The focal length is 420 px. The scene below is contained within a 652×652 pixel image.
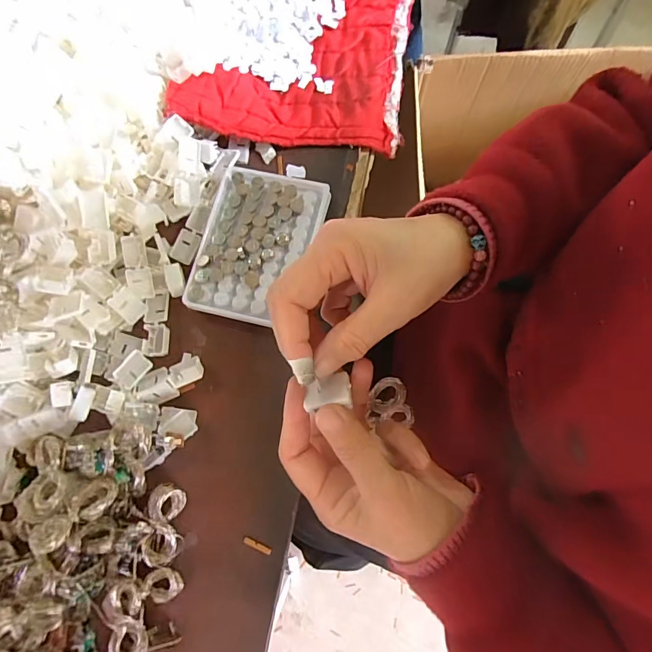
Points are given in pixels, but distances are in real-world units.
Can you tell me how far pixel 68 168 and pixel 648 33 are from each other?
1.70 meters

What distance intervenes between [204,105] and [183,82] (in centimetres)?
2.9

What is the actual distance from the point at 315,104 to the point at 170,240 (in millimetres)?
184

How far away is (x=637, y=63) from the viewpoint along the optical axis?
2.122 ft

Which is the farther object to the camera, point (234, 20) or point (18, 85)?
point (234, 20)

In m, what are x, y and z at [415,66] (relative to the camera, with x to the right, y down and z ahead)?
(0.137, -0.398, 0.638)

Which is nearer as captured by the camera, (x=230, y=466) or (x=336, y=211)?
(x=230, y=466)

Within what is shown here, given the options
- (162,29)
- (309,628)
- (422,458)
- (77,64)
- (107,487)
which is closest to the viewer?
(422,458)

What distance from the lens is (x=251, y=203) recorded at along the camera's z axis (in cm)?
35.5

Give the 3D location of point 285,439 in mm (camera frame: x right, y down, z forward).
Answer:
(-24, 66, 240)

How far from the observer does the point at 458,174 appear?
0.95 metres

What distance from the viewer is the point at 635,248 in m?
0.21

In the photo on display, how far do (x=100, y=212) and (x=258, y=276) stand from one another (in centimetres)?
13.0

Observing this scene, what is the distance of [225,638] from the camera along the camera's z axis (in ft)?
1.00

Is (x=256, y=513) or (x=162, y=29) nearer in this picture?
(x=256, y=513)

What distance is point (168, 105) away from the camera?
1.160ft

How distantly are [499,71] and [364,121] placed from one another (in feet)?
1.46

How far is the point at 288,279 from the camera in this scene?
214mm

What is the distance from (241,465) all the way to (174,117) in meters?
0.29

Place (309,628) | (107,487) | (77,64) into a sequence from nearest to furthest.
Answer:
(107,487), (77,64), (309,628)

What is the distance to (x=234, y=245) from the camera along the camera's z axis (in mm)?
348

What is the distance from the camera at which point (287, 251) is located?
348 millimetres

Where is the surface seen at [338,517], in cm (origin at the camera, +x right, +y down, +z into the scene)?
(0.7, 10.7, 23.4)
